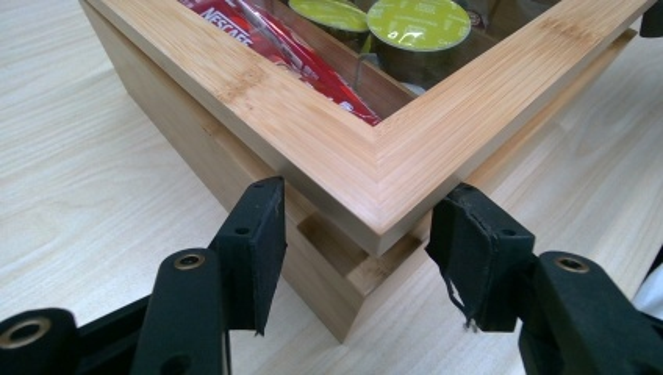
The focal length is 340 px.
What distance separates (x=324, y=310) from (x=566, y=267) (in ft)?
0.34

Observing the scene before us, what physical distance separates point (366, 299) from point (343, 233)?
0.082 ft

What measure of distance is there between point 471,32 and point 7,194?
0.28 meters

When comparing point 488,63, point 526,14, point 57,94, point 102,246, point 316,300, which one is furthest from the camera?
point 57,94

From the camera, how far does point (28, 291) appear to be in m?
0.17

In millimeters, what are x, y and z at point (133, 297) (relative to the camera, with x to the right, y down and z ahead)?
(-97, 54, 165)

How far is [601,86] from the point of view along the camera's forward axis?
0.930 ft

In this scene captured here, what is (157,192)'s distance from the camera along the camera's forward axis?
0.656 feet

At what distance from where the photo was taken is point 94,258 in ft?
0.57

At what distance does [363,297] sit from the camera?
10.4 cm

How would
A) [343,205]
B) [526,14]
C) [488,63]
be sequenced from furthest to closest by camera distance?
[526,14], [488,63], [343,205]

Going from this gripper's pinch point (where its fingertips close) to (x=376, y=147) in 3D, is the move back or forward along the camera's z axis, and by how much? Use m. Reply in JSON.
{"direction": "back", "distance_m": 0.025}

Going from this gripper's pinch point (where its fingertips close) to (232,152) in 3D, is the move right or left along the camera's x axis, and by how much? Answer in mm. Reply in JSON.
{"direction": "left", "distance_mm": 43}

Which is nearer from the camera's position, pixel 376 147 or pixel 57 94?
pixel 376 147

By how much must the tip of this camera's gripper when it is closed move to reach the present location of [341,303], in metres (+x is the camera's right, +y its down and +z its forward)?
(-0.006, 0.034, 0.008)

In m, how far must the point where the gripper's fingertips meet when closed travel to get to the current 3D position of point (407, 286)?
0.08

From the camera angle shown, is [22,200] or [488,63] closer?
[488,63]

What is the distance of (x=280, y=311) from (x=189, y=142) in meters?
0.10

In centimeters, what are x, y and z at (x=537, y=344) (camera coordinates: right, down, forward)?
(4.0, 3.1, 6.6)

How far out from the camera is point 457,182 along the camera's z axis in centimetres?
9.1

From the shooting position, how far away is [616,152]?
0.24 meters

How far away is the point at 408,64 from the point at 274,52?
2.67 inches

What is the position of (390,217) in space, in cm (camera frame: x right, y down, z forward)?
(1.3, 0.7, 7.8)

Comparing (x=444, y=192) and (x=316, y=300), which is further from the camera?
(x=316, y=300)

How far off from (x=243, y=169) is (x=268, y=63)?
0.04 metres

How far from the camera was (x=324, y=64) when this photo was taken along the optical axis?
0.17 metres

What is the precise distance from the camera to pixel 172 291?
2.37 inches
